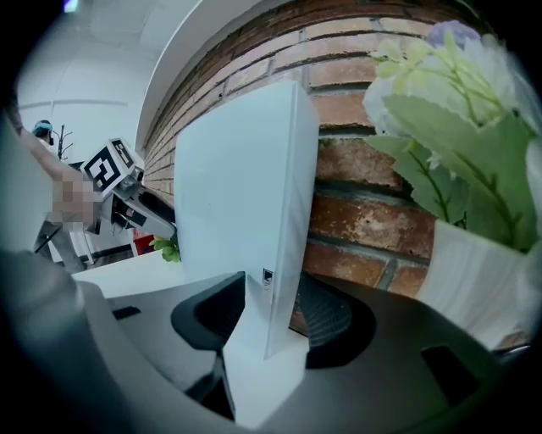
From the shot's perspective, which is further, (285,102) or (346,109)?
(346,109)

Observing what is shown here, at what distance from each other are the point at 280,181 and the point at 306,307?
93 millimetres

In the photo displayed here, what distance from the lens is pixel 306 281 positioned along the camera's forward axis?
8.4 cm

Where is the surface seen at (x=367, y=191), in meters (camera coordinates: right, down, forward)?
(0.096, -0.020, 0.111)

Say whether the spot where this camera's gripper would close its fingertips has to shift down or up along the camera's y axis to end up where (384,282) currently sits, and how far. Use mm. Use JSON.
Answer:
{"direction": "down", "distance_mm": 25}

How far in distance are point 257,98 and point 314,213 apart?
0.127m

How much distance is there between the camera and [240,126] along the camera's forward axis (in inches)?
3.84

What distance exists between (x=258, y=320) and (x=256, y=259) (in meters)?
0.072

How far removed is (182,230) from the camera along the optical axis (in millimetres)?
167

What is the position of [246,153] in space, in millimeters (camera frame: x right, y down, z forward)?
(-20, -47, 96)

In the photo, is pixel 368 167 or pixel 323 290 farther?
pixel 368 167

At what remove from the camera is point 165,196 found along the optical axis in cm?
51.6

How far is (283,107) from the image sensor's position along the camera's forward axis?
7.4 centimetres

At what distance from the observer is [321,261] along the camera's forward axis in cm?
14.5

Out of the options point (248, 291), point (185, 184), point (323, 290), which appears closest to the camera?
point (323, 290)

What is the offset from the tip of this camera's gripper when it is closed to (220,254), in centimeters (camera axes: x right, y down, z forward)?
(-4.6, -0.9, 1.6)

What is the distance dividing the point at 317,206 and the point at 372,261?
87mm

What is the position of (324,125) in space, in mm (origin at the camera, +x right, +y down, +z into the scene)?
(59, -98, 123)

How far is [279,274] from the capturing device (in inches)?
3.57

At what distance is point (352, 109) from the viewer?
4.05 inches

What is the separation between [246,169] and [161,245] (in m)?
0.289

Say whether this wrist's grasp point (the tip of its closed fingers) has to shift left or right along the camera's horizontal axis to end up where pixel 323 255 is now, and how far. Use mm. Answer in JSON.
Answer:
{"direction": "right", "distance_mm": 69}

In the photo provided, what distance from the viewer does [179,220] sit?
0.551 ft

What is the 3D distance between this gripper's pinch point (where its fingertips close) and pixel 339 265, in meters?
0.090

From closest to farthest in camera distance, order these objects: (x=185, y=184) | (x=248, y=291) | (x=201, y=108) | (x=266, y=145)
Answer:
(x=266, y=145) < (x=248, y=291) < (x=185, y=184) < (x=201, y=108)

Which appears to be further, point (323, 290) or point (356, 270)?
point (356, 270)

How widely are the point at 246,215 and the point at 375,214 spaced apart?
4.87 inches
